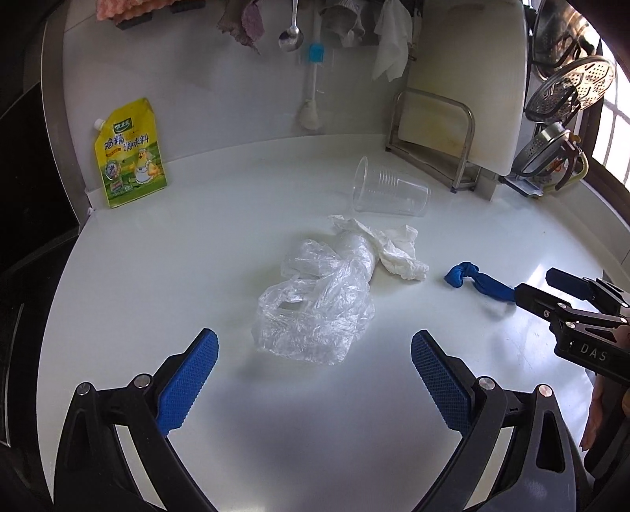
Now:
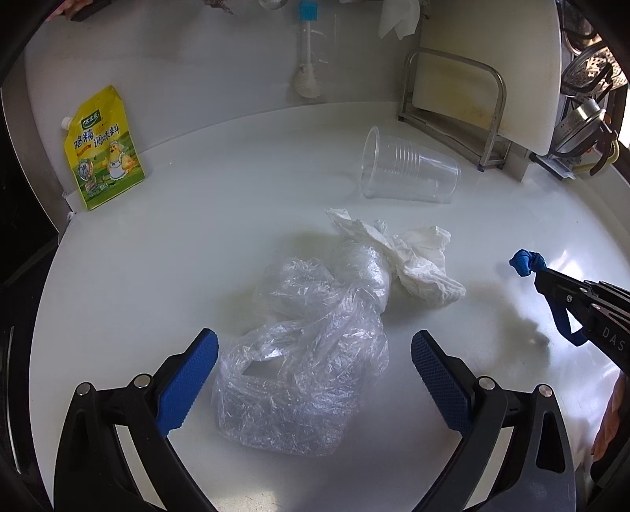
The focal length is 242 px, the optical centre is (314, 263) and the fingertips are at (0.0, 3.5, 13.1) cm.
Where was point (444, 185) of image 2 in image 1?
[419, 203]
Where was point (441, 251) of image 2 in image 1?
[412, 243]
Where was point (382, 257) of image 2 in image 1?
[368, 243]
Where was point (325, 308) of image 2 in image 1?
[332, 269]
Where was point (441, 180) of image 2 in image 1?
[417, 199]
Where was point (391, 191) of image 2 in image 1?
[376, 206]
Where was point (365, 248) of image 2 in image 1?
[357, 236]
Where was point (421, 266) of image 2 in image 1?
[396, 253]
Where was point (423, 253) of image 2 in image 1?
[398, 245]
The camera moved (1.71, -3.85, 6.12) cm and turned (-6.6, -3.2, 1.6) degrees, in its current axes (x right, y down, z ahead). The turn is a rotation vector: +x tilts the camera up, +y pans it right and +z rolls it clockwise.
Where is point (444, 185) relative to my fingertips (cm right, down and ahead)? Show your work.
Match in image 1: (419, 203)
Lens distortion: too large to triangulate
Estimated depth ≈ 20.9 cm
Right of the camera ≈ 13.0 cm
Down from the camera ≈ -7.8 cm
From the fingertips = (right, down, depth) − fingertips = (13.0, -7.8, 20.9) − (0.0, 3.5, 13.1) = (13.0, -11.3, 7.8) cm
Would closing now pinch that exact spot? no
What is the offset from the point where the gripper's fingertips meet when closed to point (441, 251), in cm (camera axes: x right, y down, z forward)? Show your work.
Match in image 1: (412, 243)
Lens distortion: significant, but it mostly cancels in the depth
Without the rotation = (412, 243) rotated by (6.6, 3.2, -1.6) degrees = (429, 211)
Parallax in y = 211 − 251 = -40 px
Pixels from centre = 211 − 263 = -52 px
Depth = (focal length × move down − pixels from centre × move ahead) ÷ parallax = (242 × (-3.85) − (-52) × 6.12) ÷ (-40) = (-931.7 − (-318.24)) ÷ (-40) = -613.46 ÷ (-40) = 15.3 cm
Right of the camera ≈ 8.9 cm
Down from the camera ≈ -0.9 cm
From the fingertips = (right, down, depth) − fingertips = (8.9, -0.9, 15.3) − (0.0, 3.5, 13.1) = (8.9, -4.4, 2.2) cm
Would closing now pinch that exact spot? no
